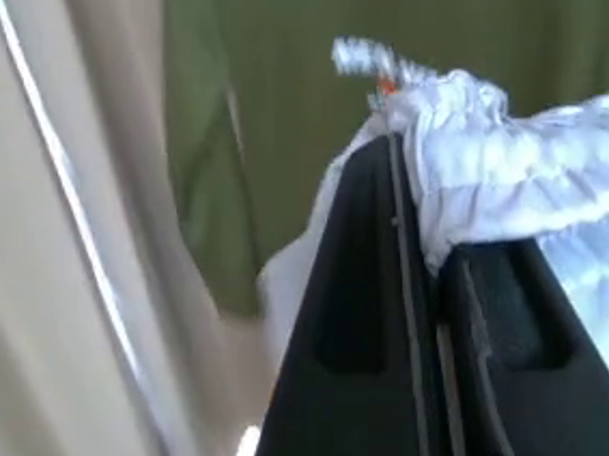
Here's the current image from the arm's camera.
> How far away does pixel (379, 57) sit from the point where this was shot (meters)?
0.580 m
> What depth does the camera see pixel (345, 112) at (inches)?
24.6 in
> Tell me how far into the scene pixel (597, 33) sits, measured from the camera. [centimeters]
47.6 cm
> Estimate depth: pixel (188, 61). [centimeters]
65.5 cm
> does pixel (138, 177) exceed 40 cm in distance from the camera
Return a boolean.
True
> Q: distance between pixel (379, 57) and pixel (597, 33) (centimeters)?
17.7 cm
